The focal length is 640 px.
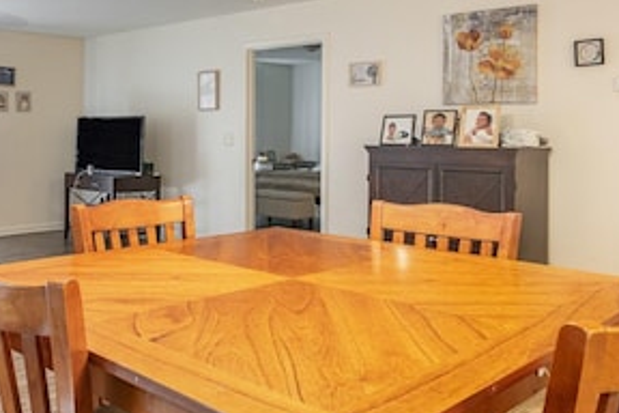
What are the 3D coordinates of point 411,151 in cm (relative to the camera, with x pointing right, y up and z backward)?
(63, 37, -420)

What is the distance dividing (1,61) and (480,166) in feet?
16.8

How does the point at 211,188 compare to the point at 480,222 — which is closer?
the point at 480,222

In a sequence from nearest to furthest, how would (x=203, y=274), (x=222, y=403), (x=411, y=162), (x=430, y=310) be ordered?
(x=222, y=403), (x=430, y=310), (x=203, y=274), (x=411, y=162)

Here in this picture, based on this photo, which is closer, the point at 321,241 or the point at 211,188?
the point at 321,241

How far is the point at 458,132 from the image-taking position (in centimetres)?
432

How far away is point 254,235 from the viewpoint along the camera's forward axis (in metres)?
2.17

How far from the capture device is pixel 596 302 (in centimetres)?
144

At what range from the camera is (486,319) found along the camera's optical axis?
1289mm

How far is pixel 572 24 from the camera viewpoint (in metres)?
4.10

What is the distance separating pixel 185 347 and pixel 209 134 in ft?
17.2

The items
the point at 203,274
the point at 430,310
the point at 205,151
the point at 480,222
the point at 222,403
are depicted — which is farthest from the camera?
the point at 205,151

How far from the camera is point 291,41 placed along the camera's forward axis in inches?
213

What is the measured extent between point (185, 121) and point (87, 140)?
1.21 meters

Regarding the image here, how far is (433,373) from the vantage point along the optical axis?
101 cm

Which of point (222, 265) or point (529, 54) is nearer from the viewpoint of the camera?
point (222, 265)

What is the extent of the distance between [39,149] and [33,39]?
122cm

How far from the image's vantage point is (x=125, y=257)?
1.75m

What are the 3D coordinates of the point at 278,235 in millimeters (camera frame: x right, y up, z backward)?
(-113, -87, -2171)

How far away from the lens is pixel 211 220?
20.8ft

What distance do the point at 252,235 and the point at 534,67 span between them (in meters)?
2.84

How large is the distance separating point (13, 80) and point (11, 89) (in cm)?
10

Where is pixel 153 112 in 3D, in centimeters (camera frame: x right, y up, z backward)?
(-166, 99, -661)
